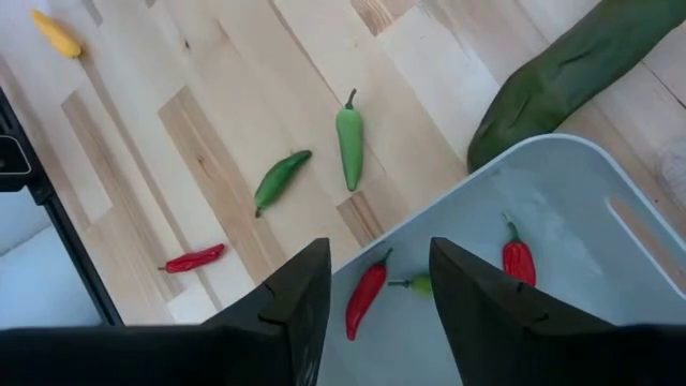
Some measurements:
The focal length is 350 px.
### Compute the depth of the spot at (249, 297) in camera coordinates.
About 6.8 centimeters

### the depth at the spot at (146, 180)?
About 29.6 centimeters

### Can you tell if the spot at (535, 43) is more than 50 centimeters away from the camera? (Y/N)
N

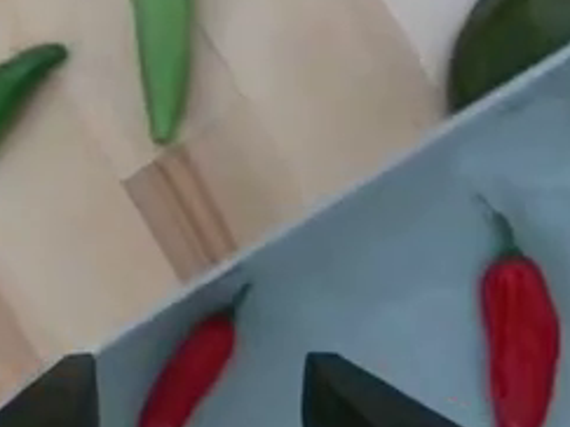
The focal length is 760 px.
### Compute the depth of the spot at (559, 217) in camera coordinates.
About 20.8 centimeters

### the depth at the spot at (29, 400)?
About 8.3 centimeters

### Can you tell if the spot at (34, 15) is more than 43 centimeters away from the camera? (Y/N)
N

